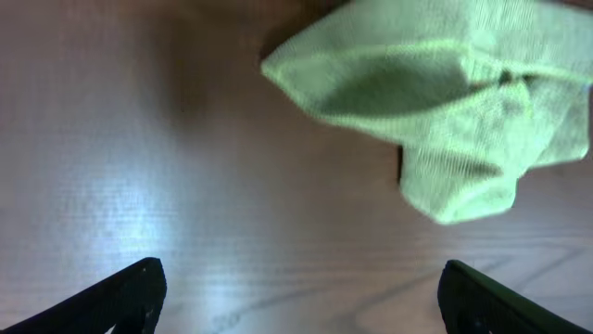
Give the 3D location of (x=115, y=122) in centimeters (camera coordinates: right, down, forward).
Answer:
(-10.0, -2.4, 16.2)

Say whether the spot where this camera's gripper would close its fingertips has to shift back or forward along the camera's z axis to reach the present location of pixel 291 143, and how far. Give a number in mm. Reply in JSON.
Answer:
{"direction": "forward", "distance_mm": 101}

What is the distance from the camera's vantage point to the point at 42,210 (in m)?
0.163

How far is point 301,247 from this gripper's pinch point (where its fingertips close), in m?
0.127

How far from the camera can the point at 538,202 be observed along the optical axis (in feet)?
0.944

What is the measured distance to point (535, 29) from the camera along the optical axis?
202 mm

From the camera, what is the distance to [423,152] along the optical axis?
192 millimetres

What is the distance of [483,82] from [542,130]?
0.062 m

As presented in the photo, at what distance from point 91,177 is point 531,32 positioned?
29.2 centimetres

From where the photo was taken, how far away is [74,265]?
0.575 feet

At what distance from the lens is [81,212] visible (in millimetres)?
169

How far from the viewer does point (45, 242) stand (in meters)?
0.167

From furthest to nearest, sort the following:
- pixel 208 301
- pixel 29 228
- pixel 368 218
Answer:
1. pixel 368 218
2. pixel 208 301
3. pixel 29 228

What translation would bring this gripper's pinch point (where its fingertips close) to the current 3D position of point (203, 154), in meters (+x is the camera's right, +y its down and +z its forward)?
(-0.057, -0.041, 0.086)

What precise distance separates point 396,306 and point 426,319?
0.144 ft

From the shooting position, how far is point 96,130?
16.0cm

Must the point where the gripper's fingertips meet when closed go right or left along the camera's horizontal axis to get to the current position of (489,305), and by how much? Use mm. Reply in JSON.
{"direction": "right", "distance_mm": 46}

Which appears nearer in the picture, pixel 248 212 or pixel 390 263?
pixel 248 212

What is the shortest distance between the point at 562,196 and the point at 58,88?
41.7 cm

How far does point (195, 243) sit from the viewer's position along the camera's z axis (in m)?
0.194

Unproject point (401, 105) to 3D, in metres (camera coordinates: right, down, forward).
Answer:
(0.055, -0.033, 0.162)

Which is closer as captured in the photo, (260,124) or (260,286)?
(260,124)

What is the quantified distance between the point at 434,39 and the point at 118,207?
0.205m

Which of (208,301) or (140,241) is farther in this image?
(208,301)

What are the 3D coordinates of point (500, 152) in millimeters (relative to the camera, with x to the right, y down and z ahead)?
(103, -8, 153)

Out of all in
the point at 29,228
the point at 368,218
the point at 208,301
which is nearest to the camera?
the point at 29,228

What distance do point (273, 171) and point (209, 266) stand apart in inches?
3.06
